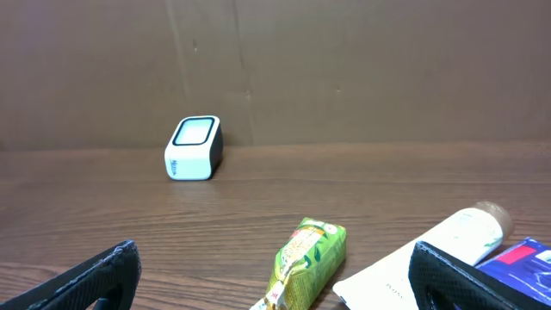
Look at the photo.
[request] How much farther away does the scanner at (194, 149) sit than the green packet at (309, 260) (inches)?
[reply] approx. 9.9 in
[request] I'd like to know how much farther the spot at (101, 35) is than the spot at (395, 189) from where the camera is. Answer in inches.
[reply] approx. 6.4 in
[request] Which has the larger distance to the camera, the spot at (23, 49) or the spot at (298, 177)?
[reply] the spot at (23, 49)
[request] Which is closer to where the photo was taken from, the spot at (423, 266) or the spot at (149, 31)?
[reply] the spot at (423, 266)
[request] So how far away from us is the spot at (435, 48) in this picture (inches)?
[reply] approx. 20.0 in
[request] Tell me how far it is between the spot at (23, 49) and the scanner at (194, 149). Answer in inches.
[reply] approx. 20.5 in
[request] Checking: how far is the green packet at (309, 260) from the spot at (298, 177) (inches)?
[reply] approx. 9.7 in
